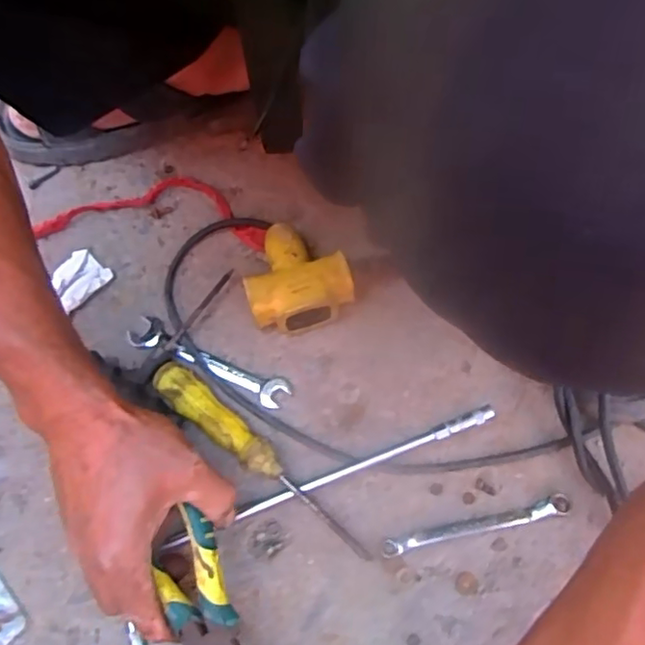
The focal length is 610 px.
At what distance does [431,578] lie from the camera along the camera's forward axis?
0.42 metres

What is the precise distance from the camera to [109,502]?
353 mm

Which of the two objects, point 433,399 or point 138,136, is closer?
point 433,399

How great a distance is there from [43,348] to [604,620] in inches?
11.96

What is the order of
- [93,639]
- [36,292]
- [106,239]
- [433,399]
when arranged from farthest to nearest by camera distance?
[106,239] → [433,399] → [93,639] → [36,292]

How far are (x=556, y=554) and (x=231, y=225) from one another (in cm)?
36.9

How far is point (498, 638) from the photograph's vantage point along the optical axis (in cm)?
40.7

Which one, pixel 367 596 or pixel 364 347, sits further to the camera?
pixel 364 347

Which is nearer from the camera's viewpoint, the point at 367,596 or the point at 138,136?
the point at 367,596

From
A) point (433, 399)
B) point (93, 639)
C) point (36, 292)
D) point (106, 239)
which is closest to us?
point (36, 292)

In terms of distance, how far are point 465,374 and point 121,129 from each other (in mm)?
375

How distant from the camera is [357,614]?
16.27 inches

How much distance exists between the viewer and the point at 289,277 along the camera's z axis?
47.3 cm

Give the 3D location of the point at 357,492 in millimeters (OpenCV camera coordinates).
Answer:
(26, 125, 448)

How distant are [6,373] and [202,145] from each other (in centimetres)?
31.0

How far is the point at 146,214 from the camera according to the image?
0.55 meters

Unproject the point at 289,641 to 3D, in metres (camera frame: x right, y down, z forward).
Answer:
(-0.022, 0.210, 0.401)

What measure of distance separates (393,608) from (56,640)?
9.04 inches

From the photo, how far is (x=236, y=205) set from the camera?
1.814ft

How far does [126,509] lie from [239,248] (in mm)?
253

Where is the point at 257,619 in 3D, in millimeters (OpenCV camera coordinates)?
(-43, 196, 402)

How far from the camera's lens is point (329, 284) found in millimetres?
470

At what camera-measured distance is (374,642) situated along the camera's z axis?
1.340ft
